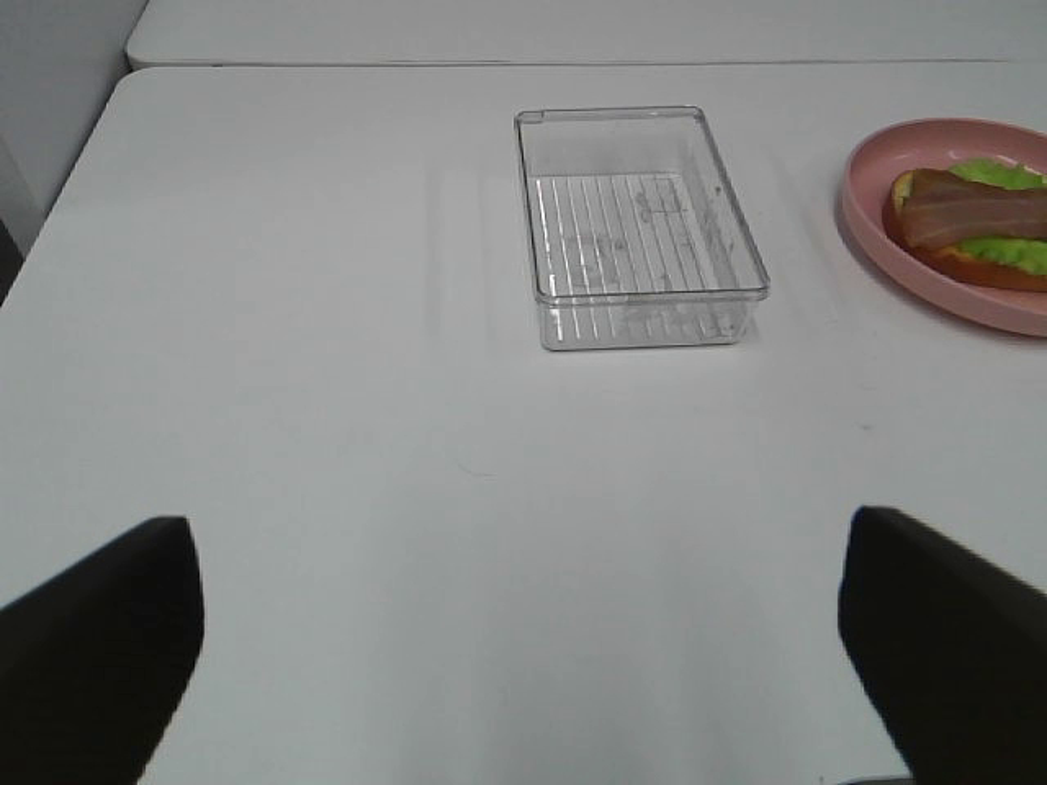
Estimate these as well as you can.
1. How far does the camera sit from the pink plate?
59.4 centimetres
